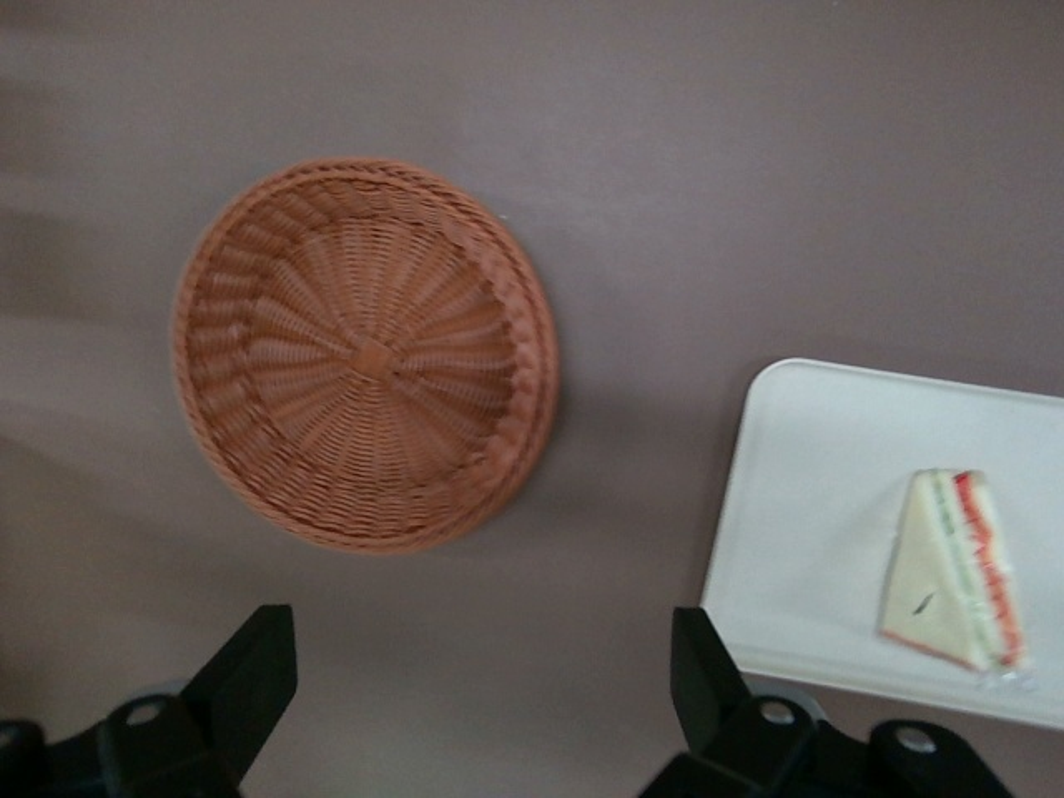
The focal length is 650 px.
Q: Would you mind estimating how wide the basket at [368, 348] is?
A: 11.4 inches
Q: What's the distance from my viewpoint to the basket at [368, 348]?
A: 20.1 inches
